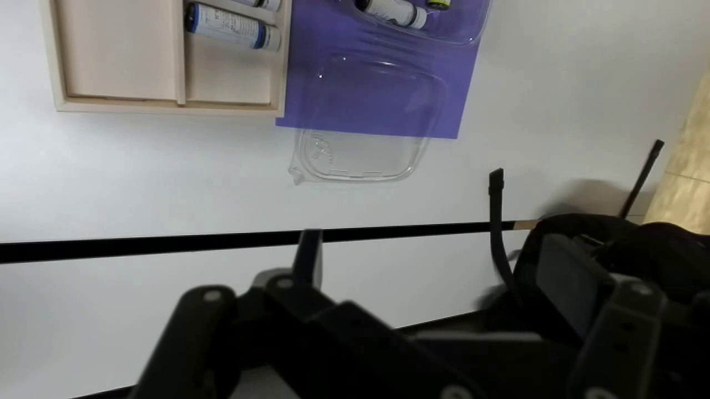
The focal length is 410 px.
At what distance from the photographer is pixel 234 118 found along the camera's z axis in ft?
1.293

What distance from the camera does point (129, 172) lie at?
363 mm

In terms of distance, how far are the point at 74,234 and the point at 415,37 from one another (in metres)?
0.397

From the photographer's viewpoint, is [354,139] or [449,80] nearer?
[354,139]

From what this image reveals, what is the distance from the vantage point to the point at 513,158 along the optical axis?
2.080 feet

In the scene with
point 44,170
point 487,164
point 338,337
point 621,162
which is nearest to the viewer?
point 338,337

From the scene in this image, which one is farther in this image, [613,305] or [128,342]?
[128,342]

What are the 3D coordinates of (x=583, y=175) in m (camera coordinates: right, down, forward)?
(0.420, -0.047, 0.755)

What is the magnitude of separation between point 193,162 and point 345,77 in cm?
18.0

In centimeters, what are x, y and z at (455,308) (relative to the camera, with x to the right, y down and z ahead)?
(16.7, 18.3, 69.1)

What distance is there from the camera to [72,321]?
38.1 centimetres

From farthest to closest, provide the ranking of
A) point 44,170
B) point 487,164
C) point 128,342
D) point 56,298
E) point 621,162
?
point 621,162, point 487,164, point 128,342, point 56,298, point 44,170

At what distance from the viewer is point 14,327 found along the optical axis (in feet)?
1.173

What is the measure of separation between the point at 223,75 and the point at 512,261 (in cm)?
57.8

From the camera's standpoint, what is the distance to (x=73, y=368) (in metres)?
0.396

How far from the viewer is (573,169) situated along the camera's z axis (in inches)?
28.90

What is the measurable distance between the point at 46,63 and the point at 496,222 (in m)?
0.597

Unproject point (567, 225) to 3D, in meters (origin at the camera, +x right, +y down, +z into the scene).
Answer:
(0.354, 0.041, 0.685)

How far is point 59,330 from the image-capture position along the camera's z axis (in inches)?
14.86

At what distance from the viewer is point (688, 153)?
105.6cm

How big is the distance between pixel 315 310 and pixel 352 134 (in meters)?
0.381

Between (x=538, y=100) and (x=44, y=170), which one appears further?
(x=538, y=100)

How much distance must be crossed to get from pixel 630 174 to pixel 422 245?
1.810 ft
